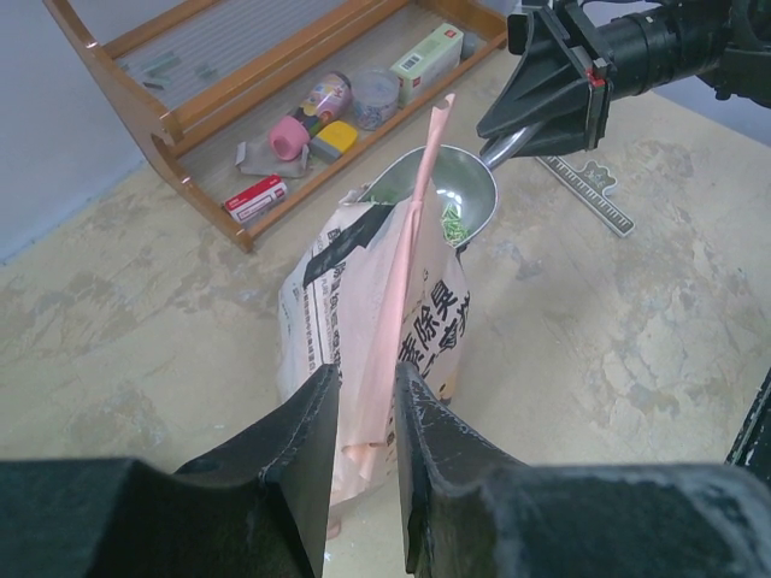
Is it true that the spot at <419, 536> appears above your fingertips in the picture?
No.
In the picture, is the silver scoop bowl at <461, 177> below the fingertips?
No.
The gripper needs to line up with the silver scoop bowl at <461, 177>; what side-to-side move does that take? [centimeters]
Maybe 6.2 centimeters to the right.
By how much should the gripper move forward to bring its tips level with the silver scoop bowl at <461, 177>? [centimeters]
21.8 centimeters or so.
